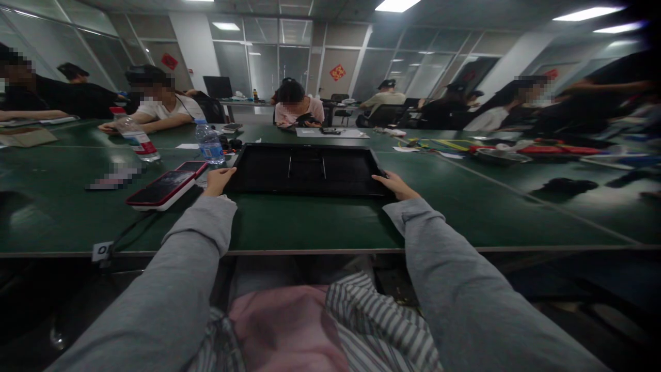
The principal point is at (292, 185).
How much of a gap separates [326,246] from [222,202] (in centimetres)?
25.1

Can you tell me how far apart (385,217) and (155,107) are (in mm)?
1787

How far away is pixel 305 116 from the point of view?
4.287 feet

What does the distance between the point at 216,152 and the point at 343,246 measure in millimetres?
574

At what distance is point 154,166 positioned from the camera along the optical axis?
628 mm

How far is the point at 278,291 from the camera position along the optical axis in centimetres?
37.8

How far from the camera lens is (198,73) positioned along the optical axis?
4.740 m

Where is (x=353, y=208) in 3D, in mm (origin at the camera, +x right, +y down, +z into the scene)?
(157, 78, 409)

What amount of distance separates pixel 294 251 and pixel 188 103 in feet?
5.300

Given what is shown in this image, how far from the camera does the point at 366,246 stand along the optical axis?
314 millimetres

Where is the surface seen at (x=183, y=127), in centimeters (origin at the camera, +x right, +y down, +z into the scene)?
(-78.6, -54.9, 115.7)

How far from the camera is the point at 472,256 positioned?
0.800ft

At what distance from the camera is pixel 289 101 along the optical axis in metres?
1.080

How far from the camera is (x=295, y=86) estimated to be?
1.048 m

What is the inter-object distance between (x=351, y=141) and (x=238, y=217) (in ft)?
3.079

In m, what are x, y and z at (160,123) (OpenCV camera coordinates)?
(-0.879, -0.549, 1.072)

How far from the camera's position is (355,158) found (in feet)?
1.881
